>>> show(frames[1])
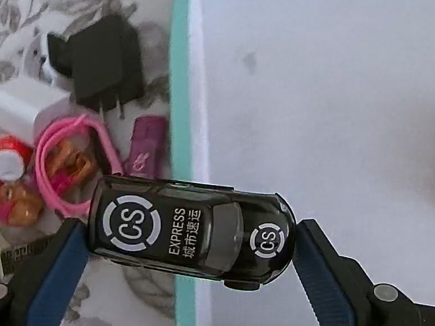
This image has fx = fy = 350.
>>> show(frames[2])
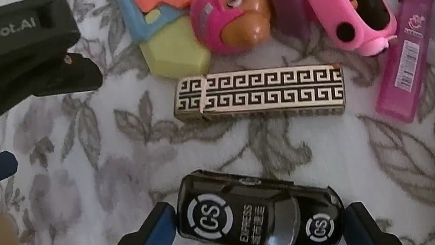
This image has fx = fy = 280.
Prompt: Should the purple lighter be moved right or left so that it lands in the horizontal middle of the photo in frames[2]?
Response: Left.

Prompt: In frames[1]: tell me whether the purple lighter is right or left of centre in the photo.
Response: Left.

